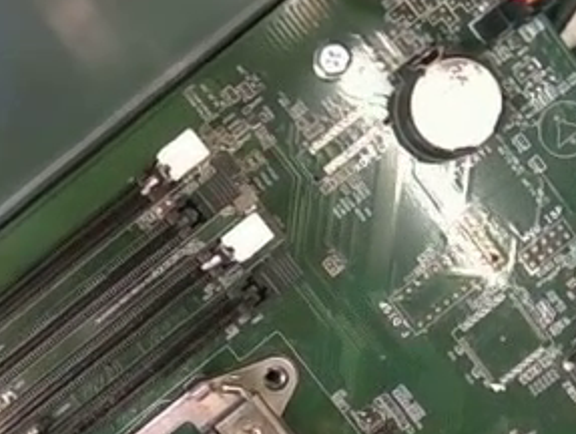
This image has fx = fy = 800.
Operator: Give the depth of the spot at 3,55 relative to the camera. Tell me briefly.
Robot: 9.1 centimeters, roughly.
Operator: Distance of the spot at 464,320 relative to the spot at 294,51? Tell me briefly.
Robot: They're about 7.2 centimeters apart.
Operator: Calculate the distance from the spot at 51,125 to the spot at 428,119. Tell me briefly.
Robot: Straight line: 8.3 centimeters.
Operator: Tell me how far it is between the spot at 137,346 and the spot at 414,79. Tell me briefly.
Robot: That's roughly 8.4 centimeters.
Operator: From where this photo was taken, how far away is the spot at 294,51? Tell me briefly.
Robot: 18.3 centimeters, roughly.
Operator: closer one? the spot at 464,320 / the spot at 51,125
Tell me briefly.
Robot: The spot at 51,125 is in front.
Operator: How far away from the viewer does the spot at 137,346 sit? Tell me briefly.
Robot: It's 17.0 centimeters away.
Operator: I want to know how far the spot at 414,79 is from the camera. Tell me briefly.
Robot: About 18.3 centimeters.
